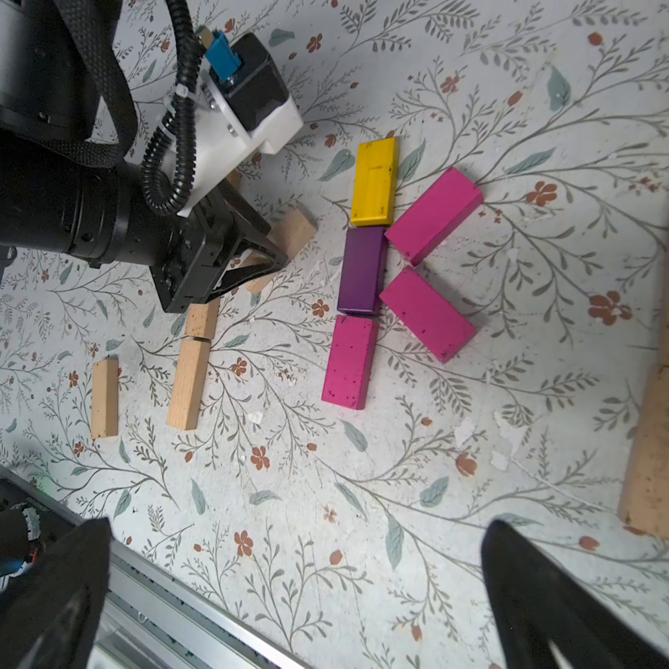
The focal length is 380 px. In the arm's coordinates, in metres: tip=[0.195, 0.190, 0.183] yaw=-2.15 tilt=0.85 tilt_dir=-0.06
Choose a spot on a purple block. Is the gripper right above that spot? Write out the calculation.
Purple block: pixel (365, 240)
Spot straight below the gripper: (433, 474)
Offset right in the image ~ -0.033 m
Offset up in the image ~ 0.152 m
Image right, in the arm's axes = (cos(yaw), sin(yaw)) = (cos(-2.15), sin(-2.15)) = (-0.547, -0.837)
Image up, in the arm's axes = (-sin(yaw), cos(yaw)) = (0.837, -0.547)
Move = offset right * image right + offset up * image up = -0.033 * (-0.547, -0.837) + 0.152 * (0.837, -0.547) = (0.145, -0.056) m
Goal = tip + move = (0.195, 0.190) + (0.145, -0.056) = (0.340, 0.134) m
Length of the move = sqrt(0.145**2 + (-0.056)**2) = 0.155 m
Lined up (within 0.02 m)? 0.155 >= 0.02, so no
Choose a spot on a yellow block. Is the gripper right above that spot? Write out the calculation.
Yellow block: pixel (376, 154)
Spot straight below the gripper: (433, 474)
Offset right in the image ~ -0.020 m
Offset up in the image ~ 0.214 m
Image right, in the arm's axes = (cos(yaw), sin(yaw)) = (cos(-2.15), sin(-2.15)) = (-0.547, -0.837)
Image up, in the arm's axes = (-sin(yaw), cos(yaw)) = (0.837, -0.547)
Move = offset right * image right + offset up * image up = -0.020 * (-0.547, -0.837) + 0.214 * (0.837, -0.547) = (0.190, -0.100) m
Goal = tip + move = (0.195, 0.190) + (0.190, -0.100) = (0.385, 0.090) m
Length of the move = sqrt(0.190**2 + (-0.100)**2) = 0.215 m
Lined up (within 0.02 m)? 0.215 >= 0.02, so no
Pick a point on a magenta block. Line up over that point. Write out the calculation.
Magenta block: pixel (450, 198)
Spot straight below the gripper: (433, 474)
Offset right in the image ~ 0.028 m
Offset up in the image ~ 0.166 m
Image right, in the arm's axes = (cos(yaw), sin(yaw)) = (cos(-2.15), sin(-2.15)) = (-0.547, -0.837)
Image up, in the arm's axes = (-sin(yaw), cos(yaw)) = (0.837, -0.547)
Move = offset right * image right + offset up * image up = 0.028 * (-0.547, -0.837) + 0.166 * (0.837, -0.547) = (0.124, -0.114) m
Goal = tip + move = (0.195, 0.190) + (0.124, -0.114) = (0.319, 0.076) m
Length of the move = sqrt(0.124**2 + (-0.114)**2) = 0.168 m
Lined up to begin with (within 0.02 m)? 0.168 >= 0.02, so no
